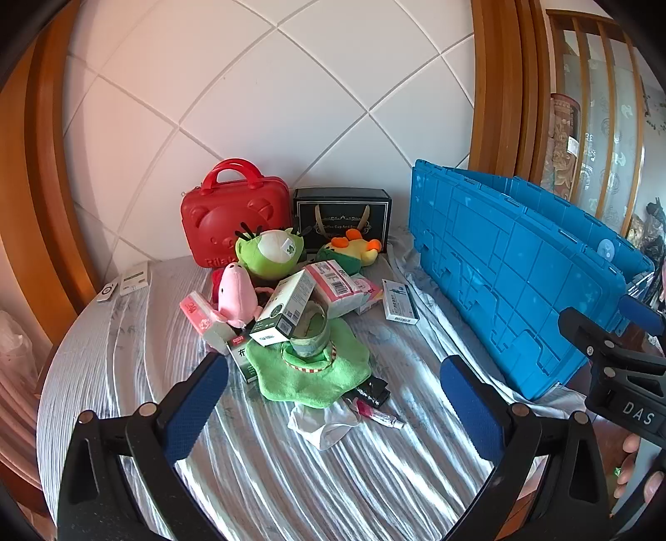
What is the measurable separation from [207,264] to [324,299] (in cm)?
39.5

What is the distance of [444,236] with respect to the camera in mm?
491

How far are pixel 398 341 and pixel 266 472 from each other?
0.331m

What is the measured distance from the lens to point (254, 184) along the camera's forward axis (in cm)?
56.3

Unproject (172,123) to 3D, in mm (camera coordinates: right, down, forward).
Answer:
(-452, -451, 522)

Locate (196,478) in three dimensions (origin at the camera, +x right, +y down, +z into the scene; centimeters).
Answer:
(-18.9, 27.6, 23.9)

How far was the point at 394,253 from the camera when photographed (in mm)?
731

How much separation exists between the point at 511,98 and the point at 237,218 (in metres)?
1.064

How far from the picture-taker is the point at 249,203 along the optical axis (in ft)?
1.849

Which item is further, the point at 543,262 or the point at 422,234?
the point at 422,234

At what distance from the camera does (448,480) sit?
244 millimetres

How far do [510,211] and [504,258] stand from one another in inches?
2.88

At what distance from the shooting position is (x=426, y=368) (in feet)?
1.342

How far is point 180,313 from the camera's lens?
52.6 cm

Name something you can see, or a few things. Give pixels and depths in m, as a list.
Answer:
- white box [400, 306]: 0.524 m
- green cloth [307, 378]: 0.378 m
- bed [291, 479]: 0.262 m
- tape roll [309, 332]: 0.399 m
- pink tube [379, 413]: 0.343 m

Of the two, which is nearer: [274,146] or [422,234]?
[422,234]

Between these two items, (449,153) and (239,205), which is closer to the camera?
(239,205)

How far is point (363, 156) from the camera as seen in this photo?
0.761m
